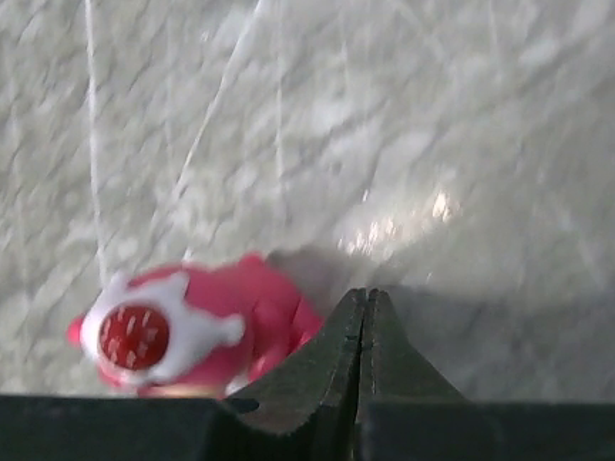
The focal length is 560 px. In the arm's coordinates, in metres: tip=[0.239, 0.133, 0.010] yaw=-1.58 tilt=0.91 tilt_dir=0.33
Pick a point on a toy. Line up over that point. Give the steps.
Toy: at (174, 330)
Where the gripper would land: (373, 303)
Gap right in the picture ≈ -0.023 m
Gap up in the picture ≈ 0.000 m
Picture right, in the arm's axes = (cos(yaw), sin(yaw)) = (cos(-1.58), sin(-1.58)) = (-0.009, -1.000)
Picture up, in the arm's axes = (-sin(yaw), cos(yaw)) = (1.000, -0.009)
Move = gap right × picture right + gap up × picture up = -0.023 × (-0.009, -1.000) + 0.000 × (1.000, -0.009) = (0.000, 0.023) m
New position = tip + move = (0.239, 0.133) + (0.000, 0.023) = (0.239, 0.156) m
Distance to move = √(0.000² + 0.023²) = 0.023 m
Lined up before moving (within 0.02 m)? 0.023 ≥ 0.02, so no
